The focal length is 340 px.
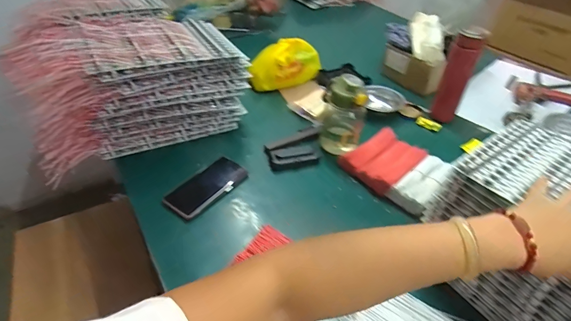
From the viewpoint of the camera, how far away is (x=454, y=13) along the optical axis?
204.7 centimetres

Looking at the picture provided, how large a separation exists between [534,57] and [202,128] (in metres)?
1.929

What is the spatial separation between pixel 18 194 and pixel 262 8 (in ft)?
4.095

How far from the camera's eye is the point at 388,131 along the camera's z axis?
2.538 ft

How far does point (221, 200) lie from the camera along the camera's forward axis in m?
0.645

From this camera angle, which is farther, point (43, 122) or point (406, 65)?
point (406, 65)

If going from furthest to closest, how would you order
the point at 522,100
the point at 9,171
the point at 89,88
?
the point at 9,171, the point at 522,100, the point at 89,88

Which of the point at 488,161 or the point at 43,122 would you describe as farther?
the point at 43,122

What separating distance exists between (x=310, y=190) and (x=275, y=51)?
42.9 centimetres

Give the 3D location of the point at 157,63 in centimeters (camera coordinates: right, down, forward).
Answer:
(-24.1, -18.3, 64.1)

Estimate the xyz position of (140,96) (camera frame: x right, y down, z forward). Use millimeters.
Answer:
(-282, -124, 664)

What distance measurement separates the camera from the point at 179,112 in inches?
28.50

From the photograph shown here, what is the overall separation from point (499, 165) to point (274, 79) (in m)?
0.563

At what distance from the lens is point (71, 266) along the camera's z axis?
74.8 cm

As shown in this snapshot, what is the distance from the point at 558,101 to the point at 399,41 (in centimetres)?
45.0

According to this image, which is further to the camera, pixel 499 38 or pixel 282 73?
pixel 499 38

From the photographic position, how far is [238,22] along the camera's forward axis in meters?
1.258

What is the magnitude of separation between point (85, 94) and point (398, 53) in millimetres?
767

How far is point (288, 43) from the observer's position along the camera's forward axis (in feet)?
2.977

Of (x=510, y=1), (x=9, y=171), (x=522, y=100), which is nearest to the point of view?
(x=522, y=100)

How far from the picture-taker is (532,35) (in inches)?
69.77

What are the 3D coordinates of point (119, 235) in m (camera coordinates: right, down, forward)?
(-0.388, 0.175, 0.797)

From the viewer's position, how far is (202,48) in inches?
27.52
